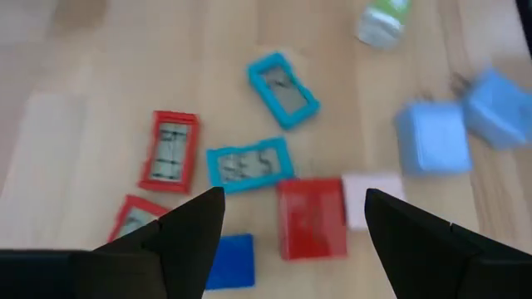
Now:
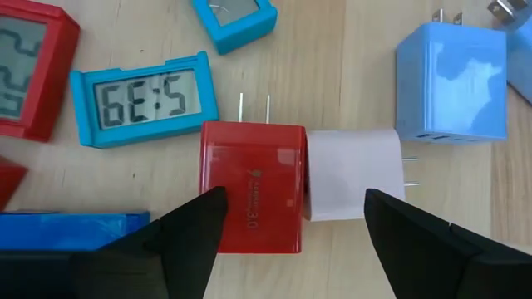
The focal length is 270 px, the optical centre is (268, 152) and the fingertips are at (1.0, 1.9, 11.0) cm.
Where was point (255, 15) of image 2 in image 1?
[307, 107]
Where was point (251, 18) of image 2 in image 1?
[304, 110]
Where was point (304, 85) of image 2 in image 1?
[338, 145]
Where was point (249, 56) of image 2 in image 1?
[302, 129]
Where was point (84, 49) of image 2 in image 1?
[204, 133]
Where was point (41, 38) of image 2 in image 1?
[186, 133]
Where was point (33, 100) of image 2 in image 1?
[186, 169]
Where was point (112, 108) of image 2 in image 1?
[228, 170]
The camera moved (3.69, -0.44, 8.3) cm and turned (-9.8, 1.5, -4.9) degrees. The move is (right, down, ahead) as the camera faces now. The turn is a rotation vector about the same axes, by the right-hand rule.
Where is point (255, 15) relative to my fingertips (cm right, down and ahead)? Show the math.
In image 1: (307, 107)
Lens distortion: small
With the camera's turn undone = (307, 107) rotated by (9.8, -1.5, 4.9) degrees = (307, 61)
Disparity in x = 307 - 255 = 52 px
Pixels from centre = 307 - 268 = 39 px
Depth = (focal length · move right - pixels from centre · move ahead) / disparity = (270 · 3.69 - 39 · 8.3) / 52 = (996.3 - 323.7) / 52 = 672.6 / 52 = 12.9 cm
Right of the camera = (x - centre x) · depth / focal length = (255 - 268) · 12.9 / 270 = -0.6 cm
Down from the camera = (y - centre y) · depth / focal length = (15 - 152) · 12.9 / 270 = -6.5 cm
From the fingertips = (right, down, depth) - fingertips = (-0.6, -6.5, 12.9) - (1.0, 1.9, 11.0) = (-1.6, -8.4, 1.9) cm
Would the fingertips close on that exact spot? no
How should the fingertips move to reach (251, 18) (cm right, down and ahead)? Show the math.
In image 1: (304, 110)
Lens distortion: small
With the camera's turn undone = (304, 110) rotated by (9.8, -1.5, 4.9) degrees = (304, 64)
Disparity in x = 304 - 251 = 53 px
Pixels from centre = 304 - 268 = 36 px
Depth = (focal length · move right - pixels from centre · move ahead) / disparity = (270 · 3.69 - 36 · 8.3) / 53 = (996.3 - 298.8) / 53 = 697.5 / 53 = 13.2 cm
Right of the camera = (x - centre x) · depth / focal length = (251 - 268) · 13.2 / 270 = -0.8 cm
Down from the camera = (y - centre y) · depth / focal length = (18 - 152) · 13.2 / 270 = -6.6 cm
From the fingertips = (right, down, depth) - fingertips = (-0.8, -6.6, 13.2) - (1.0, 1.9, 11.0) = (-1.8, -8.5, 2.2) cm
Would the fingertips close on that exact spot? no
